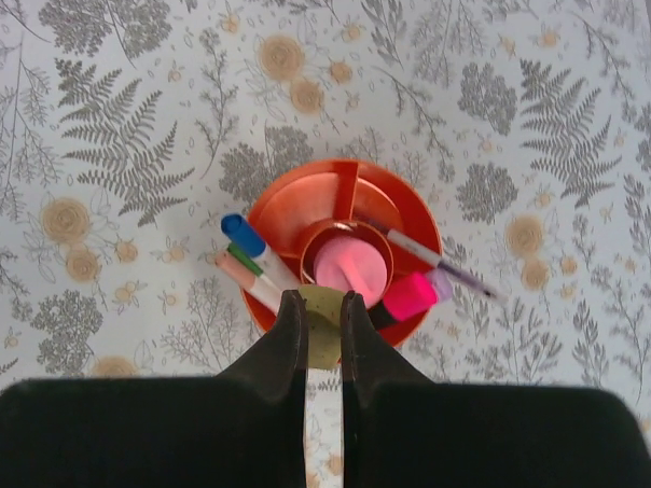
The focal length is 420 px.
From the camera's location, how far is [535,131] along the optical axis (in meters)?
0.410

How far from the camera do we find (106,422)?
3.2 centimetres

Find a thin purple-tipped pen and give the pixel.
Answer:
(445, 266)

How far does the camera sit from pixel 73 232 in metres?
0.372

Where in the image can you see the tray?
(300, 204)

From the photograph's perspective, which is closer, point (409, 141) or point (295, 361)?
point (295, 361)

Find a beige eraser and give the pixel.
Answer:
(323, 335)

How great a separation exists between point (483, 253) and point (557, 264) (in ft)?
0.267

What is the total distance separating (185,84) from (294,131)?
0.103 metres

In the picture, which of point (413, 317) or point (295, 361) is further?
point (413, 317)

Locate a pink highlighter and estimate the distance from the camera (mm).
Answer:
[411,297], 280 mm

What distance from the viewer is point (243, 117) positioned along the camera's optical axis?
1.250 feet

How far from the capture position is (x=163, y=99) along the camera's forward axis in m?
0.373

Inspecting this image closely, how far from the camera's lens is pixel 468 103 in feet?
1.317

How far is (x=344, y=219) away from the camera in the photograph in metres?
0.301

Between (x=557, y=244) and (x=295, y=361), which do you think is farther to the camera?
(x=557, y=244)

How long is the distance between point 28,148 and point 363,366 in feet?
1.311

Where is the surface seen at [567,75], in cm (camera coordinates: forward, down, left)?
(41.0, -16.6, -23.8)

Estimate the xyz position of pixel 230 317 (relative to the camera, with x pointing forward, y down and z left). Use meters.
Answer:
(0.391, 0.068, 0.088)

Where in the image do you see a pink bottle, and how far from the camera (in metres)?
[351,267], 0.238 metres

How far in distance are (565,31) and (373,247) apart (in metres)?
0.335

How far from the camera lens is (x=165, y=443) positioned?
3.1cm
